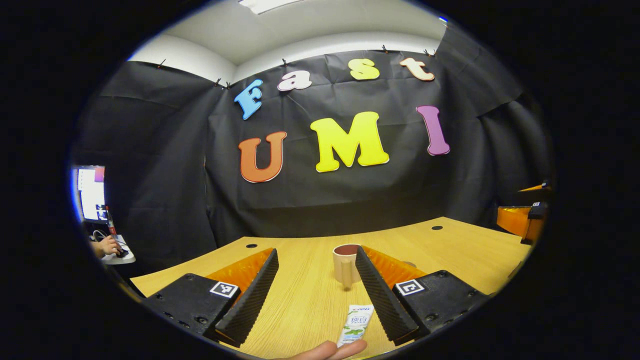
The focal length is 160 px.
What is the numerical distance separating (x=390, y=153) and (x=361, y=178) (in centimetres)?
18.2

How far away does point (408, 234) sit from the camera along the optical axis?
0.526m

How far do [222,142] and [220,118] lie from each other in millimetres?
211

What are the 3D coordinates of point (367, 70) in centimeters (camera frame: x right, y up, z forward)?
(29.4, 75.9, 67.9)

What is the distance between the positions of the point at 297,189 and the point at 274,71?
912 millimetres

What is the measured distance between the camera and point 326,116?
70.4 cm

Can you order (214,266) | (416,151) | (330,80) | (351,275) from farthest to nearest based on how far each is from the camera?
(330,80), (416,151), (214,266), (351,275)

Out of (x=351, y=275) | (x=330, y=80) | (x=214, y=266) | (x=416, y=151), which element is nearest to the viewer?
(x=351, y=275)

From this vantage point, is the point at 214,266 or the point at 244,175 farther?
the point at 244,175

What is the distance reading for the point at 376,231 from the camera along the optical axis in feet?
2.169

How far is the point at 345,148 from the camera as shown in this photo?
2.206 ft

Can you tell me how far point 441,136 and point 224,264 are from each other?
1.101 metres

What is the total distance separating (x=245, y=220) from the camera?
768 millimetres

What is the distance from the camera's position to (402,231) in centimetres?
57.9

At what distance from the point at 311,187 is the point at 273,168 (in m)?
0.212

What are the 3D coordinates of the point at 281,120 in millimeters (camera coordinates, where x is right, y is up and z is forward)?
(-185, 372, 760)

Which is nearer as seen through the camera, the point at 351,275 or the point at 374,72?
the point at 351,275

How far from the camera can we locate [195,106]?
2.130 feet

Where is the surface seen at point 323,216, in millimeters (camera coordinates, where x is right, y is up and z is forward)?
(28, -163, 691)

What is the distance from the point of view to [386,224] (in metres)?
0.653

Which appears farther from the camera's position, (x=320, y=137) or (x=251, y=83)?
(x=251, y=83)

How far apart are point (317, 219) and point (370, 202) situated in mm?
248

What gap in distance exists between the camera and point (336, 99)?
0.704 meters
